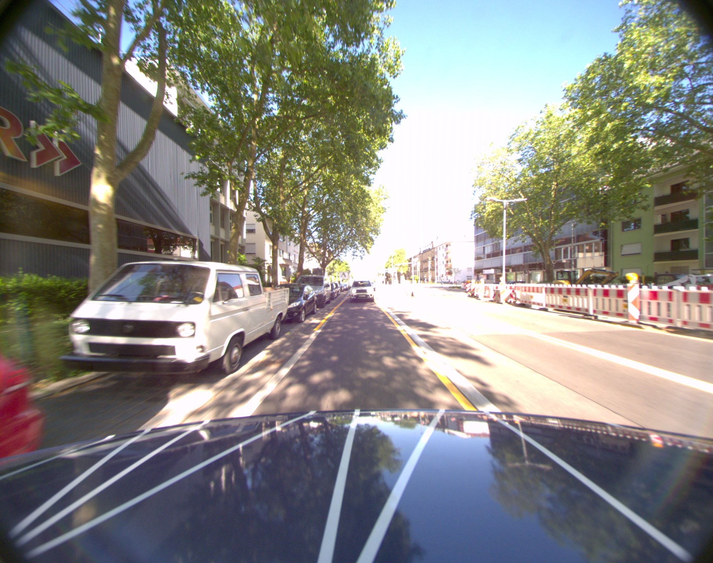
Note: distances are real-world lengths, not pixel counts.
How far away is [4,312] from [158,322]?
7.36 metres

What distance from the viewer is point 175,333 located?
321cm

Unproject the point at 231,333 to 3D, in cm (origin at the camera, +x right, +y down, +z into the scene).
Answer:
(-211, 82, 418)

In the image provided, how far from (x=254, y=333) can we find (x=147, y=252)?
14025 mm

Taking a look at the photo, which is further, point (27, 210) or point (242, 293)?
point (27, 210)

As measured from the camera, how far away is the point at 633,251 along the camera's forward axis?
2792 centimetres

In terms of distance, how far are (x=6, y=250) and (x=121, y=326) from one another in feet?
35.5

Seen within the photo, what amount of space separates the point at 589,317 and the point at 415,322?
5750mm

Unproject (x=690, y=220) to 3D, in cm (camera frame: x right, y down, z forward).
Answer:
(3164, -610, 2384)

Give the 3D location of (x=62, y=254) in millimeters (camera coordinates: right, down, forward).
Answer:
(-12107, -1229, 10255)

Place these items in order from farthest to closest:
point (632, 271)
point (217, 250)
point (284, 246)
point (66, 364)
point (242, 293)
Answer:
point (284, 246), point (632, 271), point (217, 250), point (242, 293), point (66, 364)

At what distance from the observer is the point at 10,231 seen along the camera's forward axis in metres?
8.83

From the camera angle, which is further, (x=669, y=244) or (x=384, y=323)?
(x=669, y=244)

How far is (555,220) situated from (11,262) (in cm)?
3764

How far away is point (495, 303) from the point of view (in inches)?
588

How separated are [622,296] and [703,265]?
27.4 m

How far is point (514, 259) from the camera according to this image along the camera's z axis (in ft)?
158

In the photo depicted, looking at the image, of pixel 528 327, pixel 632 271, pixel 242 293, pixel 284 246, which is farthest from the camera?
pixel 284 246

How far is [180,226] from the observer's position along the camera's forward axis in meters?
17.1

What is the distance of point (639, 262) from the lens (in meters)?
27.3

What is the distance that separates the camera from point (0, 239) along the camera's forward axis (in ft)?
27.8

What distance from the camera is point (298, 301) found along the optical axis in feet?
31.0

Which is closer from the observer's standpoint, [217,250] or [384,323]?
[384,323]
